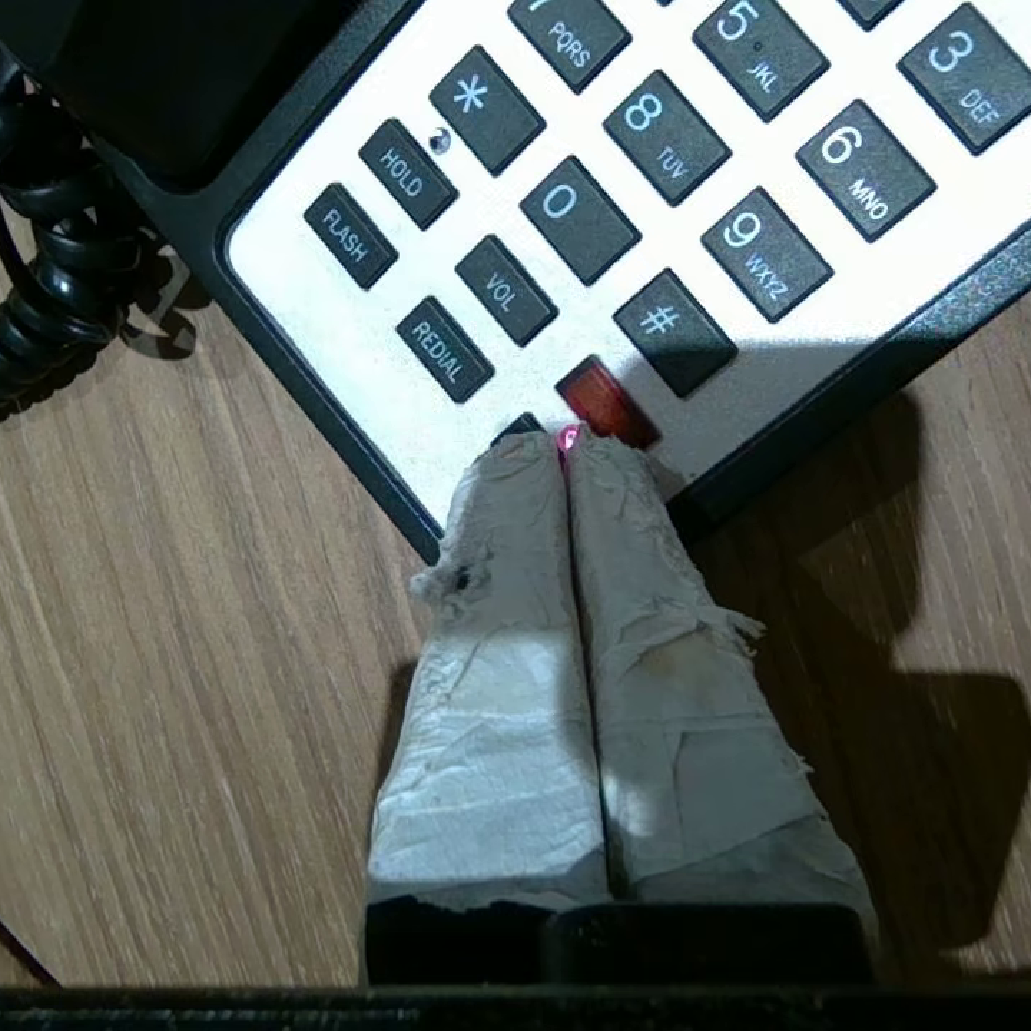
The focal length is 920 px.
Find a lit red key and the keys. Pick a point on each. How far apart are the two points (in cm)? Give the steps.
Lit red key: at (603, 401), depth ≈ 12.9 cm
Keys: at (663, 143), depth ≈ 11.9 cm
Difference across the image ≈ 3.3 cm
Depth difference = 12.9 - 11.9 = 1.0 cm
Distance = √(difference across the image² + depth difference²) = √(3.3² + 1.0²) = 3.4 cm
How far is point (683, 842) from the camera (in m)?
0.074
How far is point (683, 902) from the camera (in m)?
0.068
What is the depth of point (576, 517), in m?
0.106
